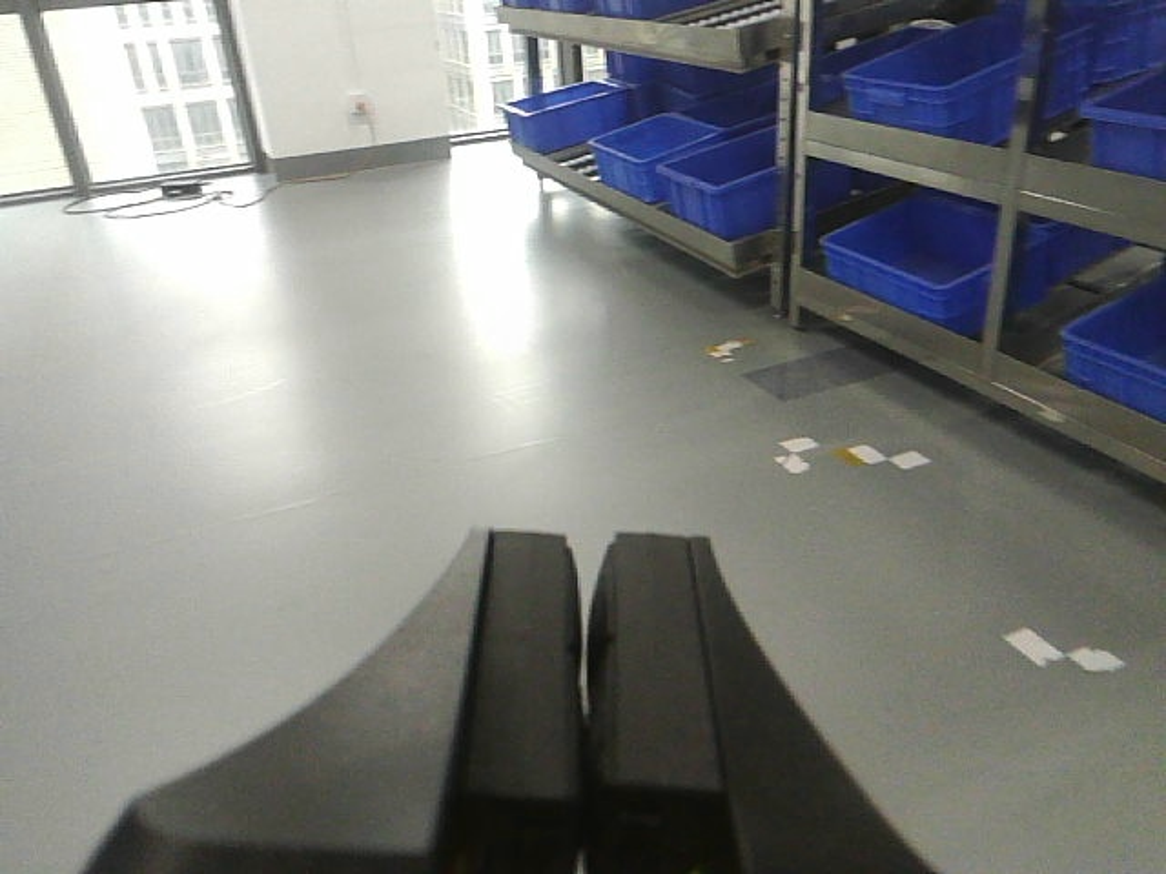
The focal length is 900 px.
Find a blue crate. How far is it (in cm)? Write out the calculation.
Position in the image: (658, 132)
Edges: (602, 178), (722, 134)
Apparent size = sqrt((722 - 602)**2 + (178 - 134)**2) = 128 px
Physical size ~ 39.2 cm
Distance from the camera = focal length * physical size / apparent size = 900 * 39.2 / 128 = 275.6 cm
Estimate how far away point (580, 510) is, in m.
1.704
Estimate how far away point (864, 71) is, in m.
1.979
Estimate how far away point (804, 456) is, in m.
1.818
